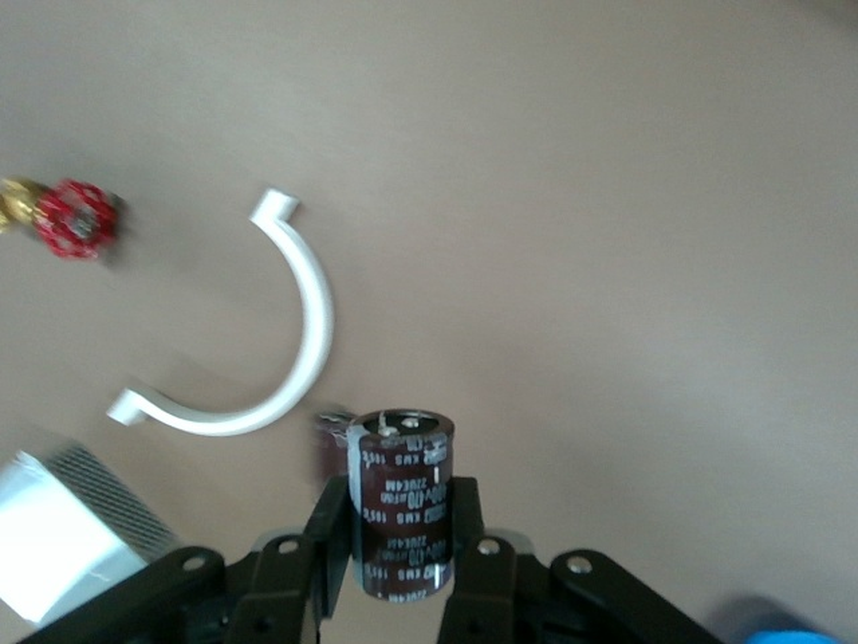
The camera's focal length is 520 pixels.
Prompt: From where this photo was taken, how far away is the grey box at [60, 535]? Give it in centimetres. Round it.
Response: Looks like 36 centimetres.

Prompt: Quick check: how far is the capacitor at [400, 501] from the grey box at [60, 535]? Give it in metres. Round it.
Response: 0.35 metres or so.

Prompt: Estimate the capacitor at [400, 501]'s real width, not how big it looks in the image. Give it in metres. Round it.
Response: Maybe 0.03 metres.

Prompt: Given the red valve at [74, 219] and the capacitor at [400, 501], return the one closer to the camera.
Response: The capacitor is nearer the lens.

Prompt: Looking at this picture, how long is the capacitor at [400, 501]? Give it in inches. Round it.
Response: Roughly 2 inches at its longest.

